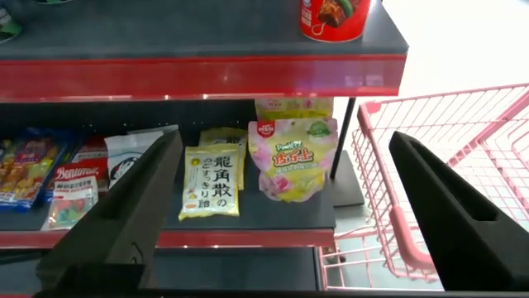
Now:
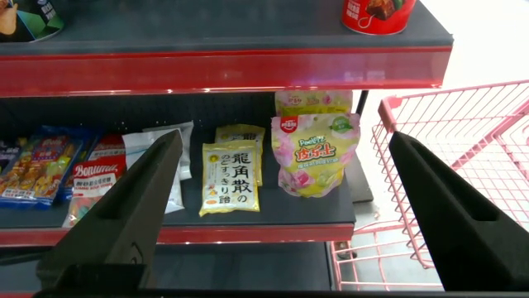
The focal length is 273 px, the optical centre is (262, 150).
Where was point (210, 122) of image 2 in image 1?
[193, 126]
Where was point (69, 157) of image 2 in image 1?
[51, 159]
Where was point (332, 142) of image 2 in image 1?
[310, 147]
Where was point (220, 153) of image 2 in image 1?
[202, 156]
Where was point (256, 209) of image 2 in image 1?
[236, 213]
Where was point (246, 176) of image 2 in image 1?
[227, 180]
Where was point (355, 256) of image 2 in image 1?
[342, 260]
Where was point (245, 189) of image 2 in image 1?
[225, 193]
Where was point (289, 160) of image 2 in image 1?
[267, 164]
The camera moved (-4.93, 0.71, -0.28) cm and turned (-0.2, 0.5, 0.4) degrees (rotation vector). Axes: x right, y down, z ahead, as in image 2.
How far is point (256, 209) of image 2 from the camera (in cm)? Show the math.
Match in image 1: (236, 213)
Lens distortion: small
Corrected for the turn = (236, 213) rotated by (0.2, -0.5, -0.4) degrees = (234, 212)
Shift in x = 234 - 256 = -22 px
Pixels from centre = 234 - 262 = -28 px
Depth = (focal length · move right - pixels from centre · move ahead) / shift = (273 · (-4.93) - (-28) · (-0.28)) / (-22) = (-1345.89 - 7.84) / (-22) = -1353.73 / (-22) = 61.5 cm
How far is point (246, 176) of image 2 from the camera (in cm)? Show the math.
Match in image 1: (227, 180)
Lens distortion: small
Corrected for the turn = (227, 180) rotated by (0.2, -0.5, -0.4) degrees = (225, 179)
Shift in x = 225 - 246 = -21 px
Pixels from centre = 225 - 262 = -37 px
Depth = (focal length · move right - pixels from centre · move ahead) / shift = (273 · (-4.93) - (-37) · (-0.28)) / (-21) = (-1345.89 - 10.36) / (-21) = -1356.25 / (-21) = 64.6 cm
